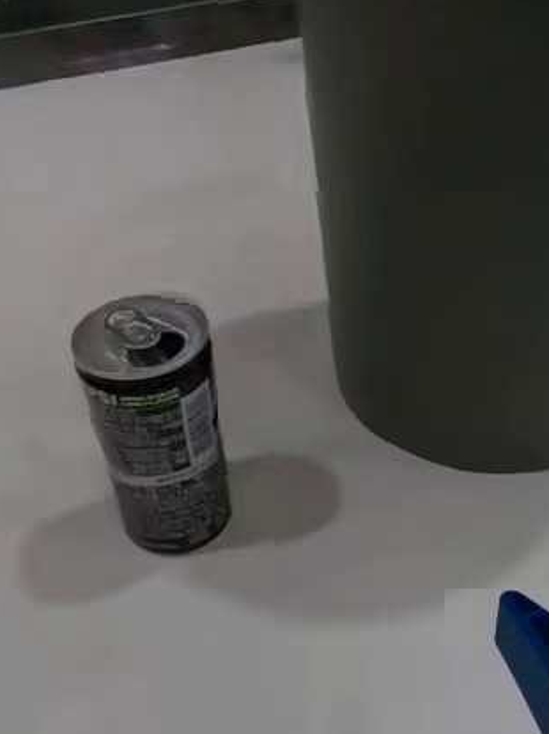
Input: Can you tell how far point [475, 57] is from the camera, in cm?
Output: 21.6cm
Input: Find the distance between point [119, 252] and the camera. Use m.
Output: 0.520m
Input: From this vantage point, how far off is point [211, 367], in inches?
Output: 10.4in
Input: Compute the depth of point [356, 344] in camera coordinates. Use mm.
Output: 335mm
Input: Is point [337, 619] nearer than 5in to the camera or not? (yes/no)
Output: no
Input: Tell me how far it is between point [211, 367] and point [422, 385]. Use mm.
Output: 104mm
